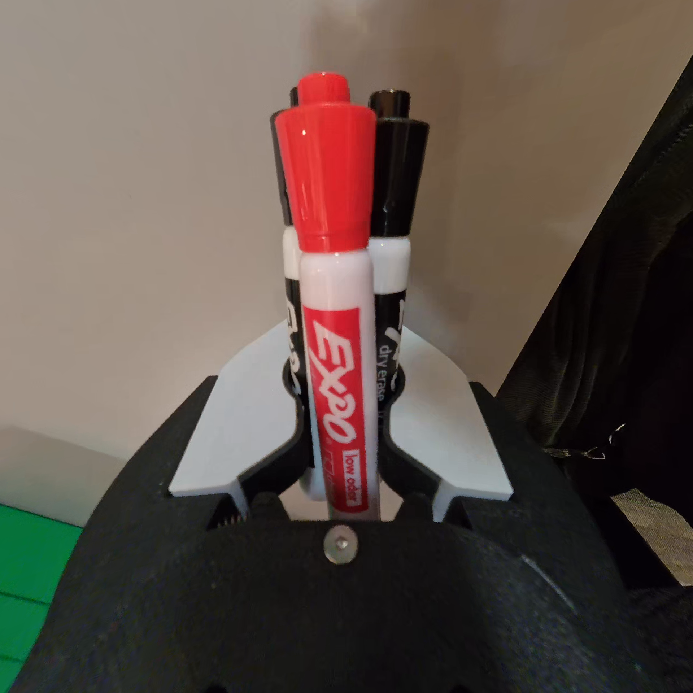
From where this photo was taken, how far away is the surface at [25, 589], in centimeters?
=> 19
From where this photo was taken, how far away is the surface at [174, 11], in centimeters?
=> 11
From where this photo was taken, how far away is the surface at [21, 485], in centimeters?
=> 22
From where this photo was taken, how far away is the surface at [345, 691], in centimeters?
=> 4
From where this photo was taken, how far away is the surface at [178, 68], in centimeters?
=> 12
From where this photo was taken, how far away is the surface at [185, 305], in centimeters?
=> 16
